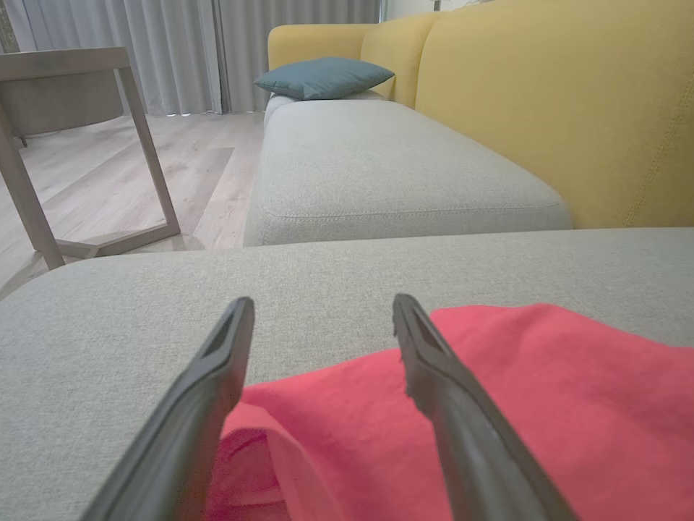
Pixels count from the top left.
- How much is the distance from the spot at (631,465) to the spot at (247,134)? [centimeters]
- 274.7 centimeters.
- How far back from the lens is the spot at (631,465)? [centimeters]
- 14.8 centimeters.
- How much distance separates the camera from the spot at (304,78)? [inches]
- 59.6 inches.
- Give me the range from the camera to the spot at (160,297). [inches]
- 11.7 inches.
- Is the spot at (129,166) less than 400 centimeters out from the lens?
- Yes.
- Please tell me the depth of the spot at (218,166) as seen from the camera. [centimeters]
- 188.5 centimeters.
